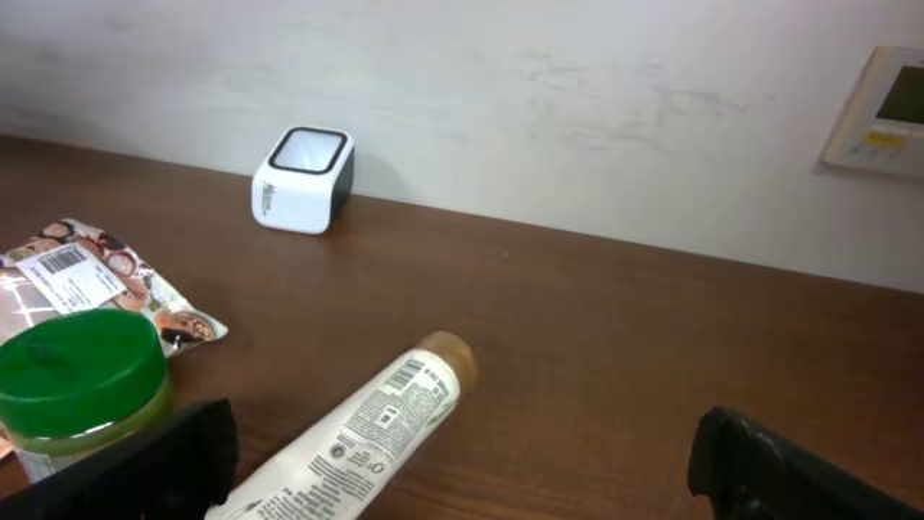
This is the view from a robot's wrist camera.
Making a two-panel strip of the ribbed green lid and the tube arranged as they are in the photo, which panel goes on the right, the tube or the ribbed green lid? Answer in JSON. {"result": "the tube"}
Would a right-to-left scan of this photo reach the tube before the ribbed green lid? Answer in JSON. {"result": "yes"}
